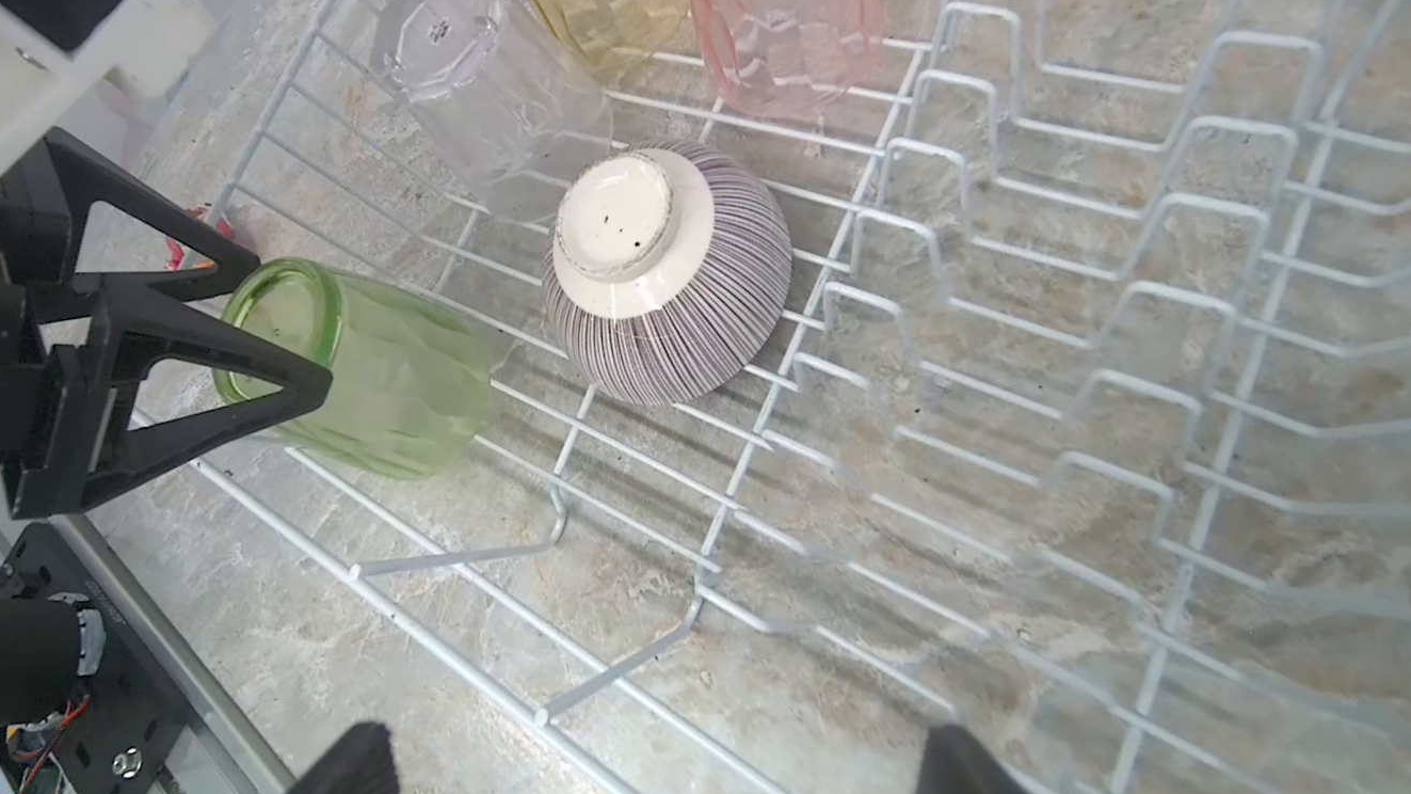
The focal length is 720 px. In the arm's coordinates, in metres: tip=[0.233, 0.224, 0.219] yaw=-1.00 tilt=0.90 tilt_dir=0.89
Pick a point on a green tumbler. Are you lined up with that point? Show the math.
Green tumbler: pixel (370, 378)
Going straight down, the gripper lands at: (844, 689)
Offset right in the image ≈ -0.163 m
Offset up in the image ≈ 0.109 m
Image right, in the arm's axes = (cos(yaw), sin(yaw)) = (cos(-1.00), sin(-1.00)) = (0.540, -0.841)
Image up, in the arm's axes = (-sin(yaw), cos(yaw)) = (0.841, 0.540)
Move = offset right * image right + offset up * image up = -0.163 * (0.540, -0.841) + 0.109 * (0.841, 0.540) = (0.004, 0.196) m
New position = tip + move = (0.233, 0.224) + (0.004, 0.196) = (0.237, 0.420) m
Length of the move = sqrt(0.004^2 + 0.196^2) = 0.196 m
Lined up (within 0.02 m)? 0.196 >= 0.02, so no
